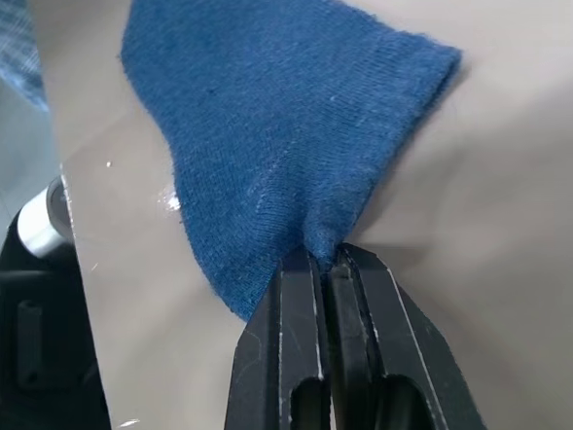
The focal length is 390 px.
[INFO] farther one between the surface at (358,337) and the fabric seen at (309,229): the fabric seen at (309,229)
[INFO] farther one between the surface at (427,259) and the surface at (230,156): the surface at (230,156)
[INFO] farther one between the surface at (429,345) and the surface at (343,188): the surface at (343,188)
